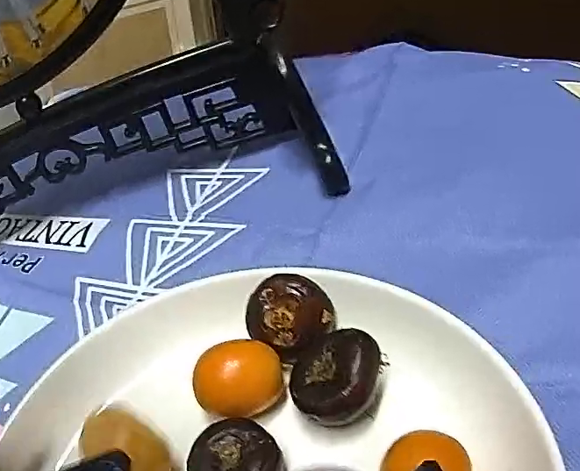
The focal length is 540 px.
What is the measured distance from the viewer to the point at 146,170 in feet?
1.438

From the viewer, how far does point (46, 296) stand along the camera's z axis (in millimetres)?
347

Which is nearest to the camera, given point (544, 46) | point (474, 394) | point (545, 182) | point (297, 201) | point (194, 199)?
point (474, 394)

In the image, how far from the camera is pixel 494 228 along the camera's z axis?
298 mm

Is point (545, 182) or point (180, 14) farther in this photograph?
point (180, 14)

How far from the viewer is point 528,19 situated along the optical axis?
86.2 cm

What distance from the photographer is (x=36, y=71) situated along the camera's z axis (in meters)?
0.331

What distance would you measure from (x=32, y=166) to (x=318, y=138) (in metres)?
0.218

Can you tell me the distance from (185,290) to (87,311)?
0.095 m

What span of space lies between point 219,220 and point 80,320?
113 millimetres

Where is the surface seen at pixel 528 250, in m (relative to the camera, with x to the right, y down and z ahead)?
(0.131, 0.004, 0.279)

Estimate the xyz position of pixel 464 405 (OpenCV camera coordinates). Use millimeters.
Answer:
(73, 68, 206)

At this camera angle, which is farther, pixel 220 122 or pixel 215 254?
pixel 220 122

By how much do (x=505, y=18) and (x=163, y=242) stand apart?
818mm

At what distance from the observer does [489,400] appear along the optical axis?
19.8 centimetres

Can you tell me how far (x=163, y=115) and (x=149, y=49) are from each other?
85.0 cm

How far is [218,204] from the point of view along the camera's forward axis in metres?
0.375

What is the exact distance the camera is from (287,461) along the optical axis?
0.715 feet

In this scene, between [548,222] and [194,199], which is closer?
[548,222]

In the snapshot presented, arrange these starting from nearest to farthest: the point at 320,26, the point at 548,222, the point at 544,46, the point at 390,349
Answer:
the point at 390,349 → the point at 548,222 → the point at 544,46 → the point at 320,26

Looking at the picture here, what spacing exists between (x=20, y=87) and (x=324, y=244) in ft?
0.768

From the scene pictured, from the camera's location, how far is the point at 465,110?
1.286ft

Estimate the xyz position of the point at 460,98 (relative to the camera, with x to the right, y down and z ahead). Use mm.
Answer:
(133, -111, 404)
